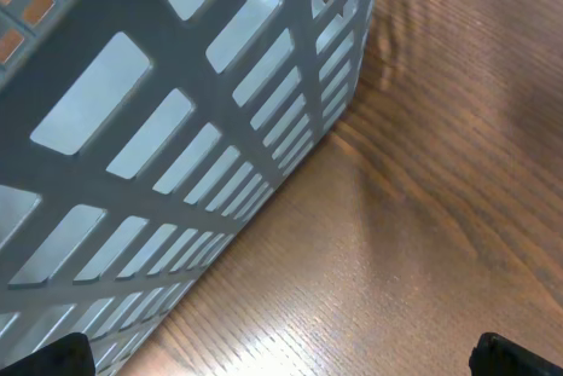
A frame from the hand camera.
Q: From the wrist camera, does the grey basket @ <145, 115> show up left or right of the gripper?
A: Hmm, left.
Q: Relative to the claw's center line in the wrist camera, how far up or down is the grey basket @ <145, 115>? Report lengths in cm.
A: It's 5.4 cm up.
Q: How far does the TCP still need to travel forward to reach the level of the grey basket @ <145, 115>? Report lengths in cm.
A: About 1.7 cm, forward only.
